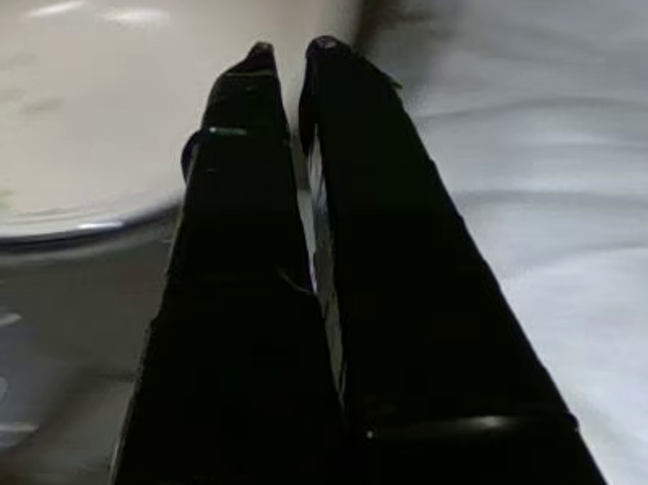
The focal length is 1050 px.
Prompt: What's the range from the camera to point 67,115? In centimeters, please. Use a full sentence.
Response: Point 67,115 has a depth from the camera of 51.3 cm.

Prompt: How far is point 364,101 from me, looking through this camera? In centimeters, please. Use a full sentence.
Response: From the viewpoint of this photo, point 364,101 is 12.9 cm away.

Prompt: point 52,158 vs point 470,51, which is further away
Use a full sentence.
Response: Depth comparison of point 52,158 and point 470,51: the farther is point 470,51.

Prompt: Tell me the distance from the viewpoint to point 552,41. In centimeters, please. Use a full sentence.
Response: Seen from the camera, point 552,41 lies at a depth of 58.0 cm.

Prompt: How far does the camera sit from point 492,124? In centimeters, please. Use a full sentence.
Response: Point 492,124 is at a depth of 55.6 cm.

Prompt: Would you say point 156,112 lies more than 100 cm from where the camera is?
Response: no

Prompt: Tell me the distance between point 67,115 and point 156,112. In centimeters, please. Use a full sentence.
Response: The distance of point 67,115 from point 156,112 is about 4.6 cm.

